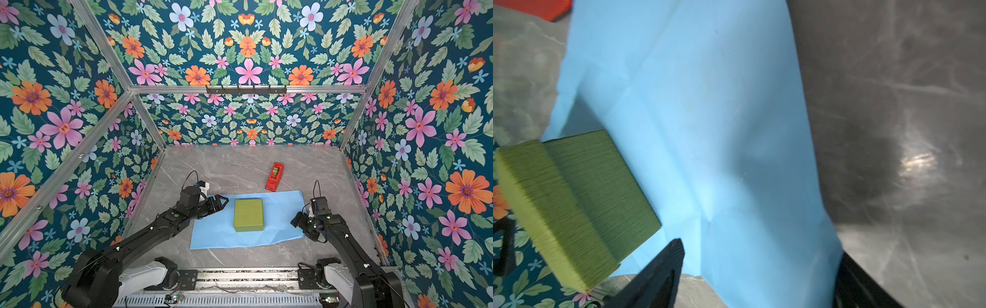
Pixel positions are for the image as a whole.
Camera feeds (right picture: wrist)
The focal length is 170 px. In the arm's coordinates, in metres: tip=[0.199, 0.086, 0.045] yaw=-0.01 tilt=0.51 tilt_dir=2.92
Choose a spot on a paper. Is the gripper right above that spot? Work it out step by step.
Paper: at (706, 106)
Spot straight below the gripper: (773, 207)
Offset right in the picture ≈ -0.046 m
Offset up in the picture ≈ 0.066 m
Picture right, in the arm's axes = (cos(yaw), sin(yaw)) = (cos(-0.01), sin(-0.01)) = (1.000, -0.010)
Picture up, in the arm's axes = (-sin(yaw), cos(yaw)) = (0.010, 1.000)
Move = offset right · picture right + offset up · picture up = -0.046 · (1.000, -0.010) + 0.066 · (0.010, 1.000) = (-0.045, 0.066) m
Goal = tip + move = (0.199, 0.086) + (-0.045, 0.066) = (0.154, 0.152) m
Length of the move = √((-0.045)² + 0.066²) = 0.080 m
Lined up (within 0.02 m)? 0.080 ≥ 0.02, so no
